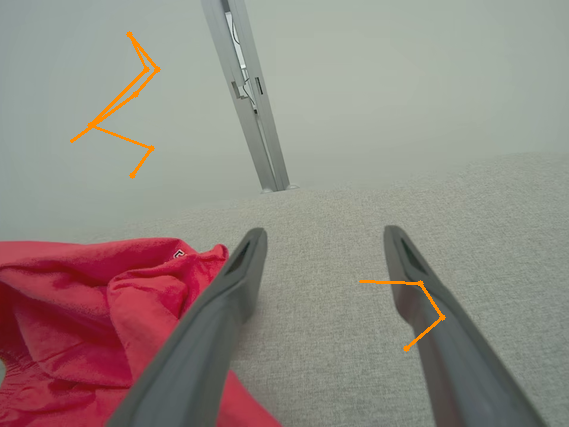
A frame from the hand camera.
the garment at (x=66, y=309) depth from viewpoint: 8.3 inches.
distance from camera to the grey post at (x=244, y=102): 26.0 inches.
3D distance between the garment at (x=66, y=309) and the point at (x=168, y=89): 22.7 inches.
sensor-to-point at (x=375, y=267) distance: 9.8 inches.
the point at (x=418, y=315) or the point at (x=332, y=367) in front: The point at (x=418, y=315).
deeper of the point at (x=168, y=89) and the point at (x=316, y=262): The point at (x=168, y=89).
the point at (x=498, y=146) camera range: 24.7 inches.
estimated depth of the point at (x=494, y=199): 11.6 inches.
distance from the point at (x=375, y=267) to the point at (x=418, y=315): 7.2 inches.
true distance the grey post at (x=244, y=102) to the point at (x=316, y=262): 19.6 inches.
